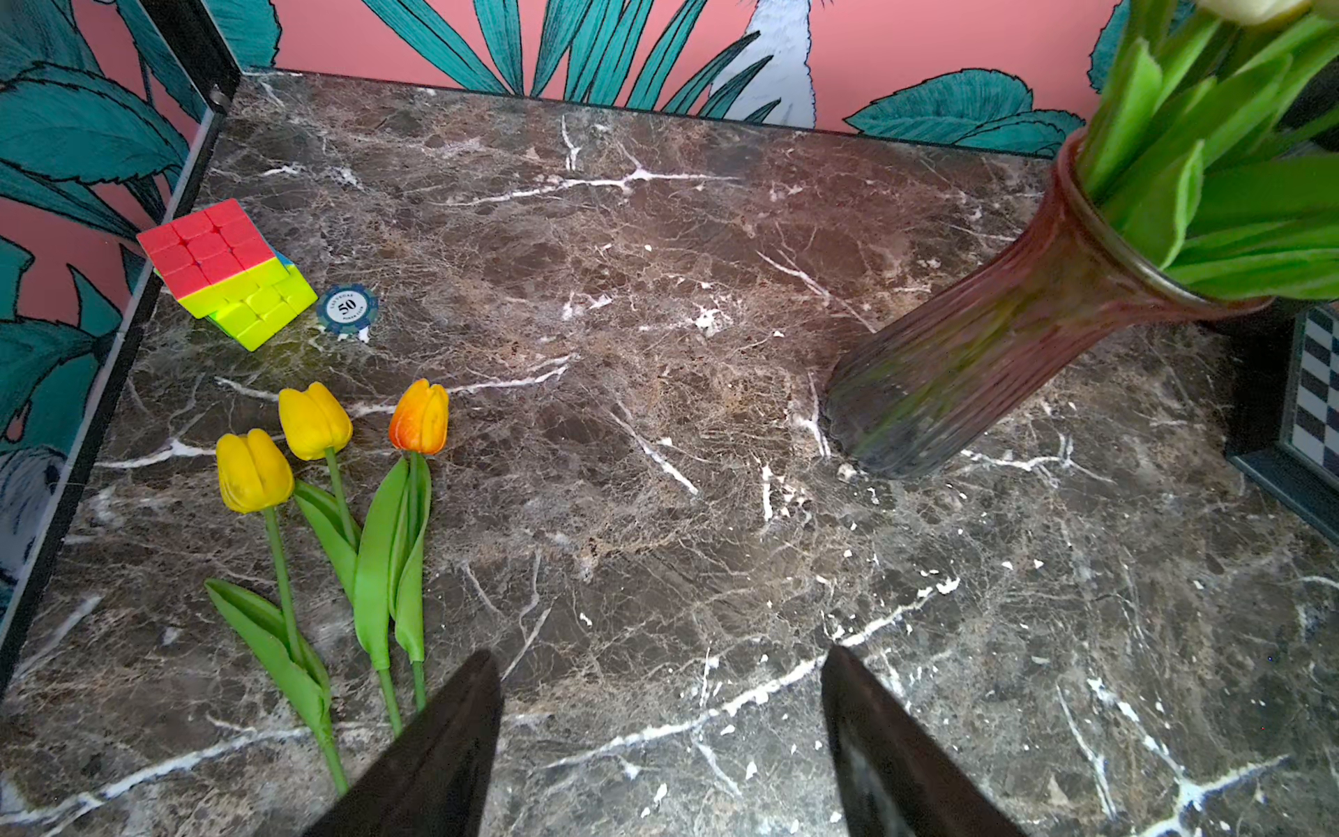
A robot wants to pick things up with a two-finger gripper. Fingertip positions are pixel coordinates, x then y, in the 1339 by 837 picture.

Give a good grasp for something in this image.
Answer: [[172, 309], [300, 252]]

